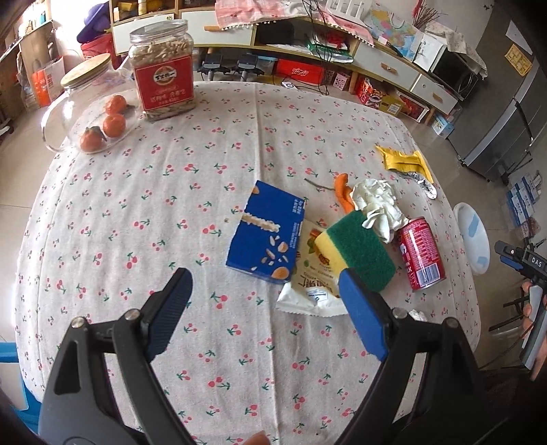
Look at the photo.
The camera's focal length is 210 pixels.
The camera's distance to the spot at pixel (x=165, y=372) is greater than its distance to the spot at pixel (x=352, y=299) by forty-five millimetres.
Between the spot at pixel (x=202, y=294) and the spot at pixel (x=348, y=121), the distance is three hundred seventy-six millimetres.
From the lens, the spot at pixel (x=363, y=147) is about three hundred twenty-three millimetres away.
